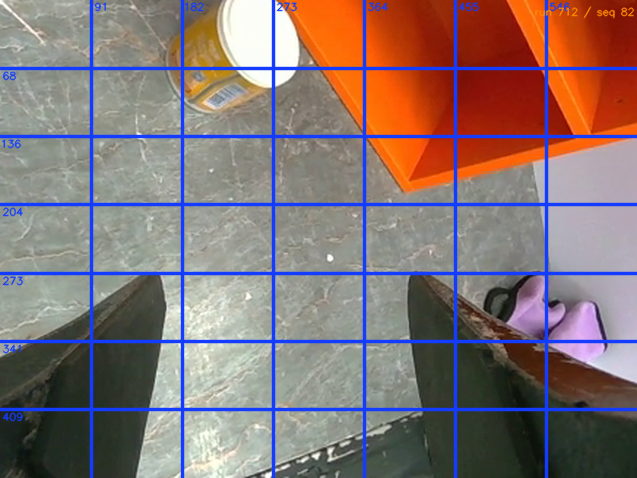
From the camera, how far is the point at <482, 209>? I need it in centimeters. The depth is 70.7 cm.
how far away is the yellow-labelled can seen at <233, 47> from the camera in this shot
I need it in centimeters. Close to 35.2 cm.
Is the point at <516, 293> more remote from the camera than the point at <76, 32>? yep
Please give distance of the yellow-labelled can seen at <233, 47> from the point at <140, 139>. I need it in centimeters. About 8.8 cm apart.
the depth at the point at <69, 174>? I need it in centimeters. The depth is 33.7 cm.
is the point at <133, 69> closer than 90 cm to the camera yep
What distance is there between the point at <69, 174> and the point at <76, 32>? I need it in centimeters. Approximately 9.5 cm.
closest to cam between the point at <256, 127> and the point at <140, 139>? The point at <140, 139> sits closer.
